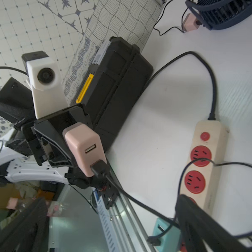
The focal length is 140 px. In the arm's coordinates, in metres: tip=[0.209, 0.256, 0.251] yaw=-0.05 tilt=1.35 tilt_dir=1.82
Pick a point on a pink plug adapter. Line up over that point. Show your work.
Pink plug adapter: at (81, 143)
Spot straight below the gripper: (247, 236)
Error right in the image ≈ -0.023 m
Error up in the image ≈ 0.051 m
Image right, in the arm's axes = (cos(yaw), sin(yaw)) = (cos(-0.05), sin(-0.05)) = (0.999, -0.050)
Image up, in the arm's axes = (-sin(yaw), cos(yaw)) = (0.050, 0.999)
Move = error right * image right + error up * image up = -0.023 * (0.999, -0.050) + 0.051 * (0.050, 0.999) = (-0.020, 0.052) m
Target = tip + move = (0.209, 0.256) + (-0.020, 0.052) = (0.189, 0.308) m
Distance to move = sqrt((-0.020)^2 + 0.052^2) = 0.056 m
Lined up to begin with (within 0.02 m)? 0.056 >= 0.02, so no
